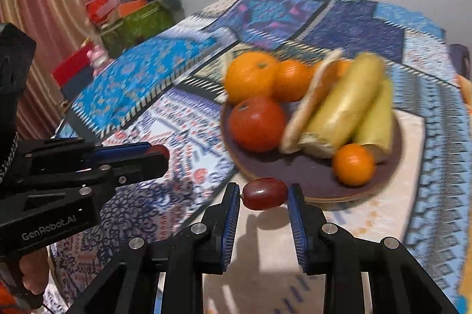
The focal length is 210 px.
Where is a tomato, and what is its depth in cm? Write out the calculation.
Location: (257, 122)
Opposite edges: (228, 124), (285, 124)
Apparent span = 285 - 228 = 57 px
True span ≈ 4.7 cm
Distance from the camera = focal length · true span / apparent span = 210 · 4.7 / 57 = 17.3 cm
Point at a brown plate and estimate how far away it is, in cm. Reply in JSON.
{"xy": [313, 172], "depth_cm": 17.5}
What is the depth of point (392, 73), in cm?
27.7
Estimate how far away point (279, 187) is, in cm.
11.5
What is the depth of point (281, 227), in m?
0.151
